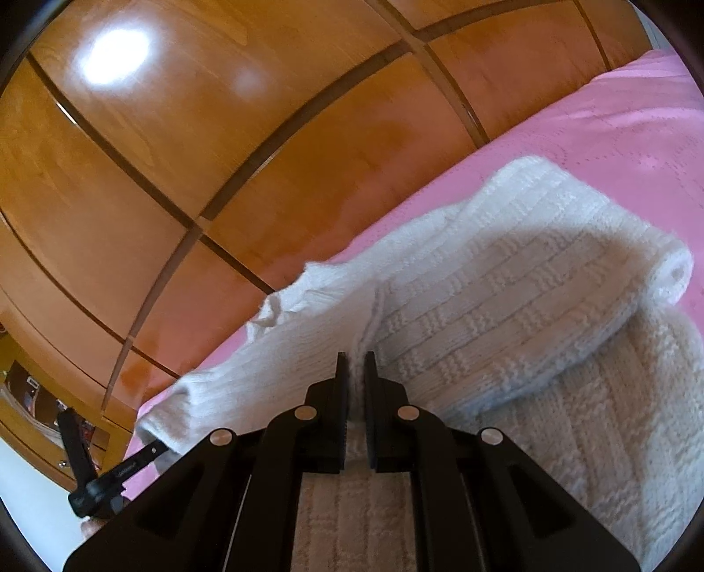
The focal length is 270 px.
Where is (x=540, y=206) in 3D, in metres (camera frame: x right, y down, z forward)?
(0.134, -0.062, 0.151)

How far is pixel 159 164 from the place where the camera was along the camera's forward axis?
0.277 m

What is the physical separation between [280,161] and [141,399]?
0.797m

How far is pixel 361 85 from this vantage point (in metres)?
0.257

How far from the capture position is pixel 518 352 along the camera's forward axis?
0.105 meters

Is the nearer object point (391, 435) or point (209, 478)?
point (209, 478)

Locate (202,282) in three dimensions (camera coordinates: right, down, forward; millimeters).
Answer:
(-243, -19, 399)

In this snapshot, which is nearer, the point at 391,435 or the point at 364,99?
the point at 391,435

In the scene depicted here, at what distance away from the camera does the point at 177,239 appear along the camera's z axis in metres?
0.354

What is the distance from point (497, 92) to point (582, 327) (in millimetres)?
358

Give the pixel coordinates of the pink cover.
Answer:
(616,132)

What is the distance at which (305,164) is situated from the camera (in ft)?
1.025

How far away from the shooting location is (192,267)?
0.383 meters

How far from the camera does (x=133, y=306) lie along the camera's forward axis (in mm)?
414

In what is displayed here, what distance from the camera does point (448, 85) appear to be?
258 mm

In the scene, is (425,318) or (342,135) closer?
(425,318)

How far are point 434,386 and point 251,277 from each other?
0.350m

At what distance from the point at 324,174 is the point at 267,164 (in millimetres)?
75
